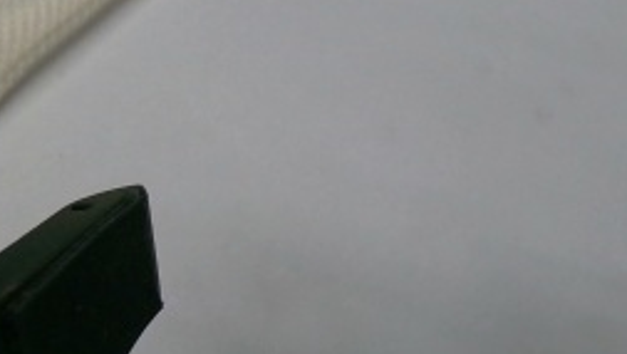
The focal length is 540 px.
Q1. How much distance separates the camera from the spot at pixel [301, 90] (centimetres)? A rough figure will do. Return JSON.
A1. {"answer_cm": 20}

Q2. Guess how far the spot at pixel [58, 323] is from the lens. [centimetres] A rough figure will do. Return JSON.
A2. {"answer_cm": 7}

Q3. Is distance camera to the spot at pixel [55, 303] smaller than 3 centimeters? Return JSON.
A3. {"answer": false}

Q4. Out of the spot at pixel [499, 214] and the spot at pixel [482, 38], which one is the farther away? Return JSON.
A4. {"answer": "spot at pixel [482, 38]"}

